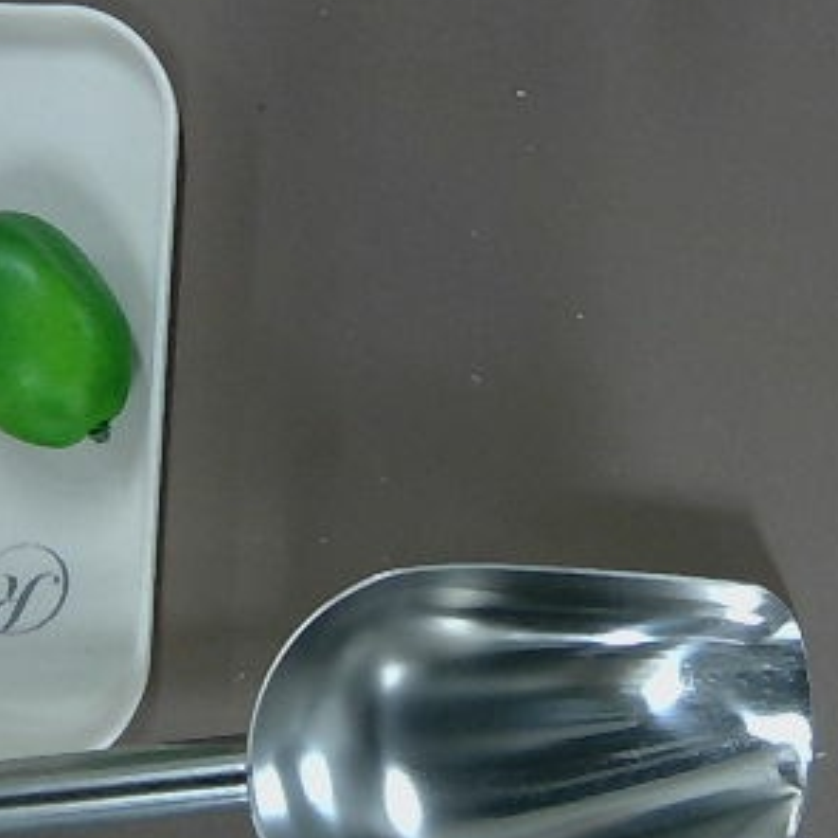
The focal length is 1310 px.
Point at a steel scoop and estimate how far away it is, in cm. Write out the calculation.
Location: (490, 757)
Edge pixels: (58, 758), (811, 758)
Size in pixels = 811 - 58 = 753 px
Actual size ~ 19.7 cm
Depth = focal length * actual size / size in pixels = 1310 * 19.7 / 753 = 34.3 cm
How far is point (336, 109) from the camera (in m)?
0.38
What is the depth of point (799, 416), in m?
0.35
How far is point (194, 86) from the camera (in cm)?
38.2
